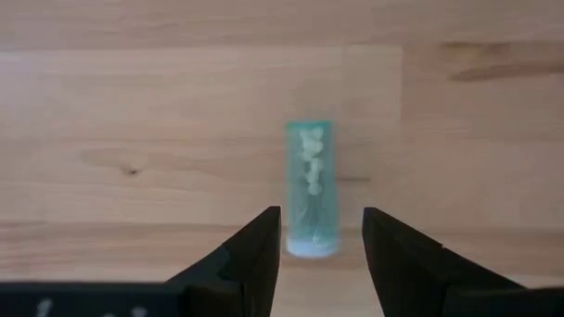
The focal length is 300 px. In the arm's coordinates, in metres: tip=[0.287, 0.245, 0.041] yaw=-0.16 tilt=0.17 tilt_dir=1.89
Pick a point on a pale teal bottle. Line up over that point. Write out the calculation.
Pale teal bottle: at (310, 181)
Spot straight below the gripper: (324, 185)
Error right in the image ≈ -0.007 m
Error up in the image ≈ 0.002 m
Image right, in the arm's axes = (cos(yaw), sin(yaw)) = (cos(-0.16), sin(-0.16)) = (0.987, -0.159)
Image up, in the arm's axes = (-sin(yaw), cos(yaw)) = (0.159, 0.987)
Move = error right × image right + error up × image up = -0.007 × (0.987, -0.159) + 0.002 × (0.159, 0.987) = (-0.007, 0.003) m
Goal = tip + move = (0.287, 0.245) + (-0.007, 0.003) = (0.280, 0.248) m
Distance to move = √((-0.007)² + 0.003²) = 0.008 m
Lined up before the move (within 0.02 m)? 0.008 < 0.02, so yes
